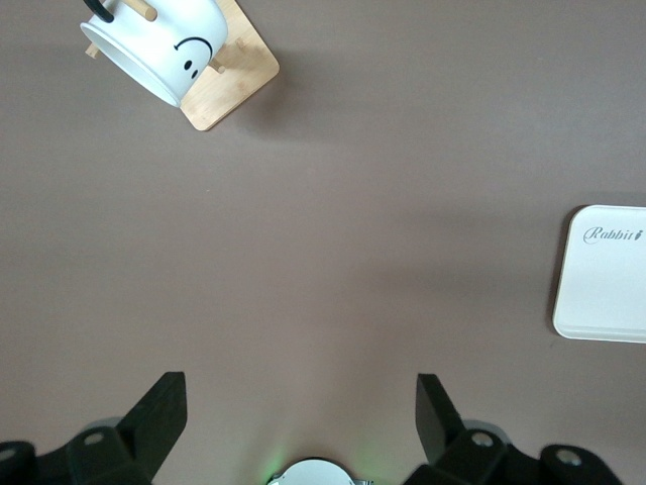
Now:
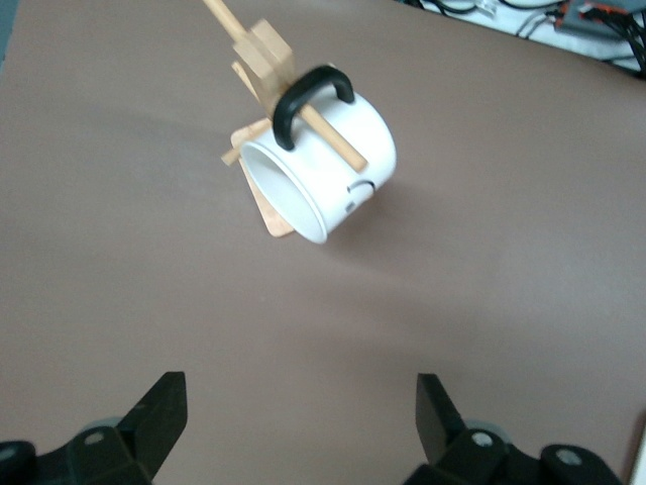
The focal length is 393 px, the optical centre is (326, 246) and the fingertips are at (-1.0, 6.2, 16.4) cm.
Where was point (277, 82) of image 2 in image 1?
out of view
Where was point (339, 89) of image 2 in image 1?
out of view
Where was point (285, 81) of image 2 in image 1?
out of view
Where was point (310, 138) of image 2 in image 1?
[123, 6]
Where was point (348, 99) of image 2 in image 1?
out of view
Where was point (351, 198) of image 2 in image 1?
[185, 56]
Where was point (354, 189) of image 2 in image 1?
[181, 46]
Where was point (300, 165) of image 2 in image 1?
[122, 33]
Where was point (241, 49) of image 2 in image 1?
out of view
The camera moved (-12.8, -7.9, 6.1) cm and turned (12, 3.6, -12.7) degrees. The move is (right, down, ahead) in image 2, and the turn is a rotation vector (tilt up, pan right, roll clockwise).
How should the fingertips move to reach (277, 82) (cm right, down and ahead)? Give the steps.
Same point in image 1: out of view, so can't triangulate
Depth by eye ≈ 24.0 cm
Right of the camera = (x - centre x) × depth / focal length = (277 - 326) × 24.0 / 393 = -3.0 cm
Down from the camera = (y - centre y) × depth / focal length = (82 - 246) × 24.0 / 393 = -10.0 cm
From the fingertips = (right, down, depth) - fingertips = (-3.0, -10.0, 24.0) - (-1.0, 6.2, 16.4) = (-2.0, -16.2, 7.6) cm
If I closed now, would that point be between the fingertips? no
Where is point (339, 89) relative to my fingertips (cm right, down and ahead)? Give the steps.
Same point in image 1: out of view, so can't triangulate
Depth by eye ≈ 26.3 cm
Right of the camera = (x - centre x) × depth / focal length = (339 - 326) × 26.3 / 393 = 0.9 cm
Down from the camera = (y - centre y) × depth / focal length = (89 - 246) × 26.3 / 393 = -10.5 cm
From the fingertips = (right, down, depth) - fingertips = (0.9, -10.5, 26.3) - (-1.0, 6.2, 16.4) = (1.9, -16.7, 9.9) cm
If I closed now, would that point be between the fingertips? no
